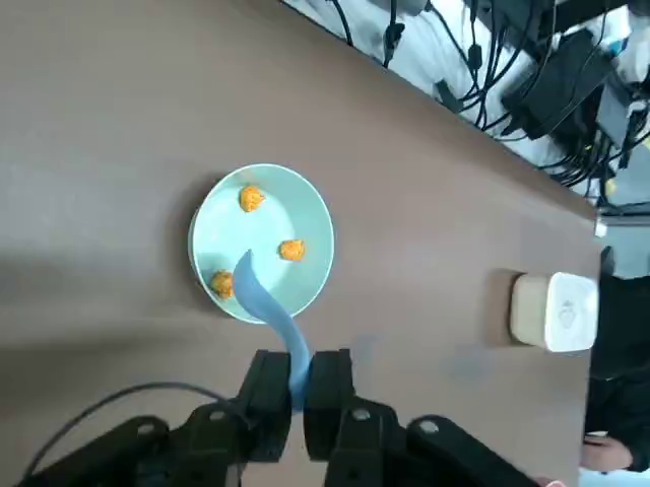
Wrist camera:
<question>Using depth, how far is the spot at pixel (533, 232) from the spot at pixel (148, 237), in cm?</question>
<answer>61.5</answer>
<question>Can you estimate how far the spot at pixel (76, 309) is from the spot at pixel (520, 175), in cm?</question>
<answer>62.4</answer>
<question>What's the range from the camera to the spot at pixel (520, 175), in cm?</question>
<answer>62.9</answer>
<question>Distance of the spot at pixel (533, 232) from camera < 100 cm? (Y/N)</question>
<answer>Y</answer>
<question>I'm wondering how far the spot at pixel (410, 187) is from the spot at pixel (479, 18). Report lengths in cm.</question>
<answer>28.8</answer>
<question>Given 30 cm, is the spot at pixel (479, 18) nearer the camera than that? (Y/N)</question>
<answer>N</answer>
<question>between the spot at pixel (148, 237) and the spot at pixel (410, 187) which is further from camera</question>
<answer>spot at pixel (410, 187)</answer>
